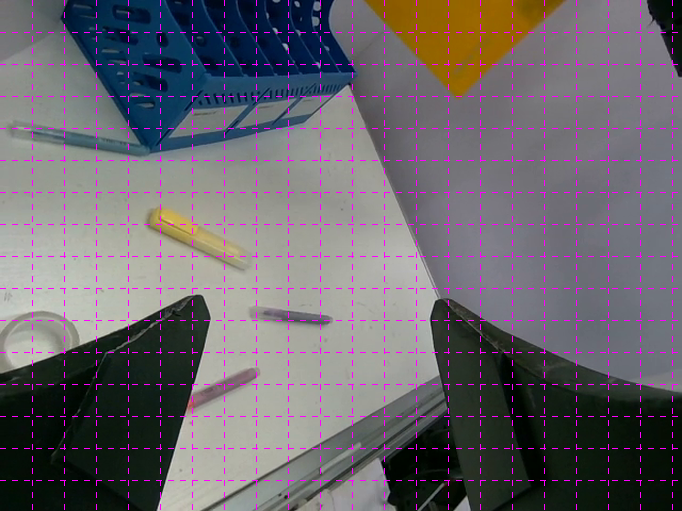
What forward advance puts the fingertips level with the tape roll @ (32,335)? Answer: 6.8 cm
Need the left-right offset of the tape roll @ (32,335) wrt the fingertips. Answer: 21.9 cm to the left
